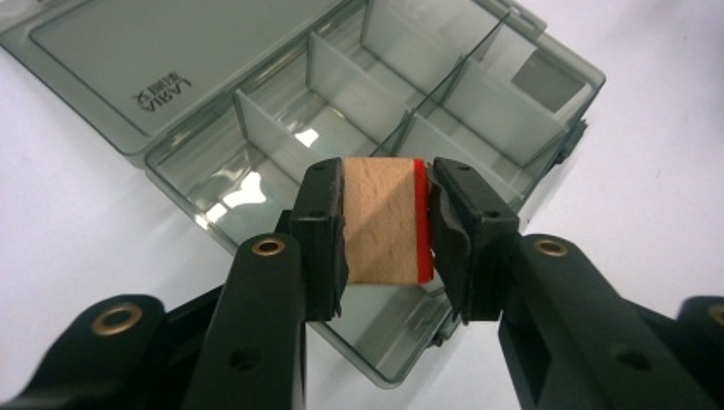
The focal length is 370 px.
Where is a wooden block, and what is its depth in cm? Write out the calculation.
Location: (385, 181)
Edges: (387, 158), (387, 282)
Size in pixels = 282 − 158 = 124 px
True size ≈ 3.3 cm
Distance from the camera = focal length × true size ÷ size in pixels = 370 × 3.3 ÷ 124 = 9.8 cm
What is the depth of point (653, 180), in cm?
23.4
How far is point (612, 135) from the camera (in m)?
0.24
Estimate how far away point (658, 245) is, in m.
0.22
